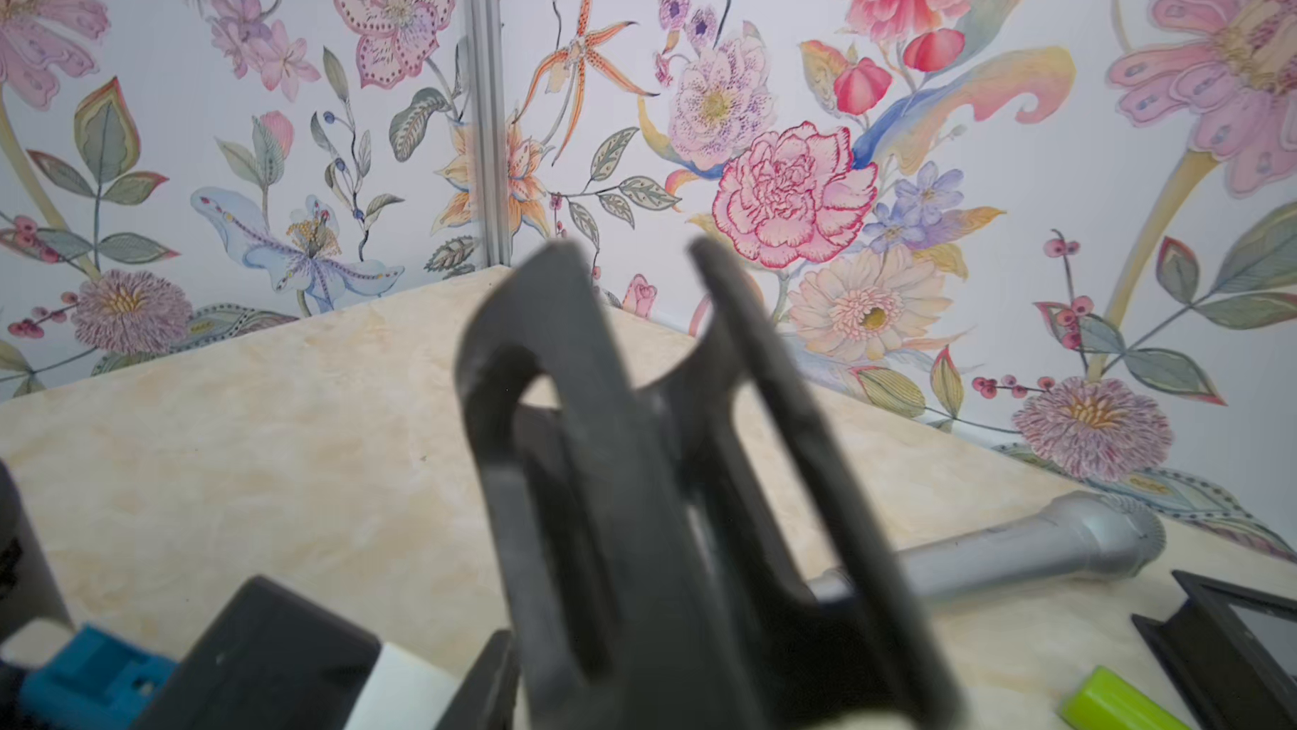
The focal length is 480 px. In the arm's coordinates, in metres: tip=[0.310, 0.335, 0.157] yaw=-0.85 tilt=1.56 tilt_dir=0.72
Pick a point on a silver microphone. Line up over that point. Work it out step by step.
Silver microphone: at (1095, 537)
Going straight down, the gripper lands: below the picture
Error right in the picture ≈ 0.295 m
Error up in the picture ≈ 0.152 m
Picture right, in the arm's axes = (cos(yaw), sin(yaw)) = (cos(-0.85), sin(-0.85)) = (0.660, -0.751)
Picture up, in the arm's axes = (-sin(yaw), cos(yaw)) = (0.751, 0.660)
Move = error right · picture right + error up · picture up = 0.295 · (0.660, -0.751) + 0.152 · (0.751, 0.660) = (0.309, -0.121) m
Goal = tip + move = (0.310, 0.335) + (0.309, -0.121) = (0.619, 0.214) m
Distance to move = √(0.309² + (-0.121)²) = 0.332 m
Lined up before moving (within 0.02 m)? 0.332 ≥ 0.02, so no
